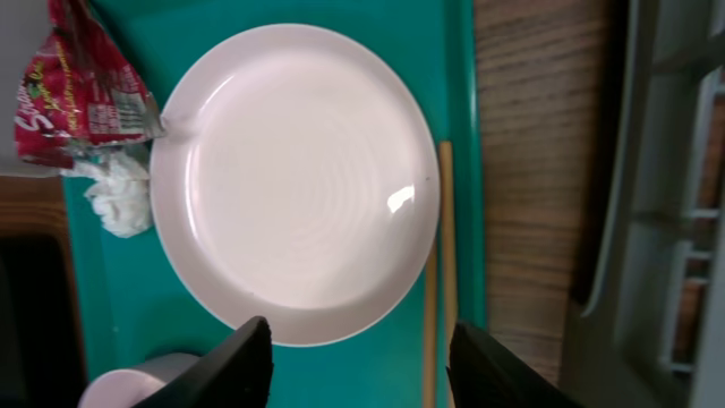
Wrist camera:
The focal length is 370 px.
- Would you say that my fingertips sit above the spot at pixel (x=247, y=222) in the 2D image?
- no
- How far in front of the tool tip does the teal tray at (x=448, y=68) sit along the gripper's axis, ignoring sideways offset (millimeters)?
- roughly 136 mm
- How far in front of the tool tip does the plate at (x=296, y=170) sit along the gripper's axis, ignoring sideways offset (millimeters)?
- roughly 142 mm
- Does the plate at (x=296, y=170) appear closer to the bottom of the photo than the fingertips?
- no
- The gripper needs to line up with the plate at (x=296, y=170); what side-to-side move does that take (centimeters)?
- 4.0 cm to the left
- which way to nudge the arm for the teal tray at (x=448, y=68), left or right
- right
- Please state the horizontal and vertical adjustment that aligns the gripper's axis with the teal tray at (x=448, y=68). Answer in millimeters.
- 46 mm to the right / 55 mm up
